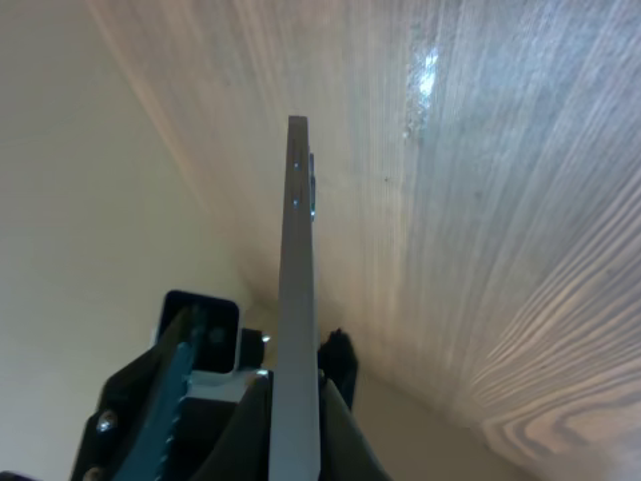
[request] i need the depth for point <379, 175>
[reply] 381 millimeters
[request] I want to know how far point <295, 458> is from the camera.
[reply] 67 millimeters
[request] Depth to point <585, 161>, please.
[reply] 255 millimeters
[request] Measure point <295, 458> to point <295, 182>, straight line.
[reply] 71 millimeters
[request] Quick one: depth of point <450, 67>?
[reply] 258 millimeters
[request] Is point <295, 182> at a shallower depth than point <30, 182>? Yes or no?
[reply] yes
[request] So how far is point <379, 175> from point <30, 182>?
[reply] 397 millimeters
[request] How far into the scene is point <142, 118>, counting from the camera?
[reply] 570 millimeters
